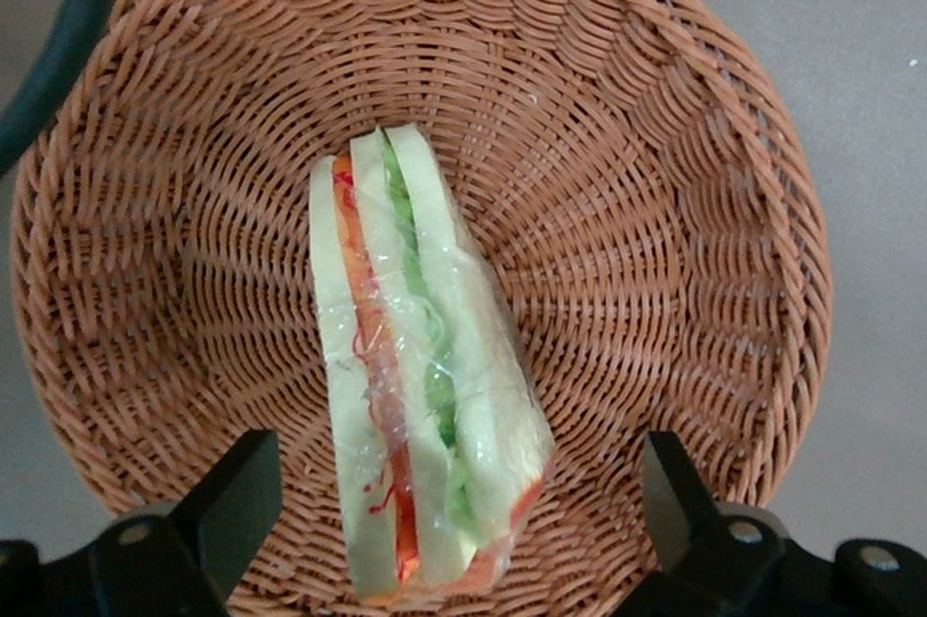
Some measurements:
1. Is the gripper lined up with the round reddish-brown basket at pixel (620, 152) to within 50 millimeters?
No
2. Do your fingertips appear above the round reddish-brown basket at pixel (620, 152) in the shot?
No.
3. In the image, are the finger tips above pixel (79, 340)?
No.
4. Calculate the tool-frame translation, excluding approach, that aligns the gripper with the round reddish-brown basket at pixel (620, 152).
It's 0.055 meters right and 0.073 meters up.
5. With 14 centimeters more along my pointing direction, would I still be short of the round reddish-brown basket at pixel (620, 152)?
No
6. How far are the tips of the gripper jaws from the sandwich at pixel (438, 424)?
My estimate: 0.009 meters.
